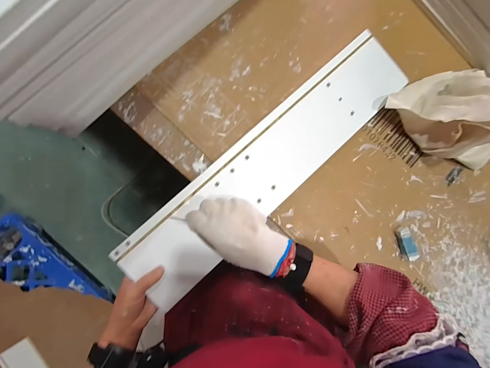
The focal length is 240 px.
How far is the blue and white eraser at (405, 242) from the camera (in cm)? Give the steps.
Endpoints: (401, 226), (411, 261)
True size ≈ 6.4 cm
Size in the image = sqrt((411 - 401)^2 + (261 - 226)^2) = 36 px
Depth = focal length * true size / size in the image = 240 * 6.4 / 36 = 42.7 cm
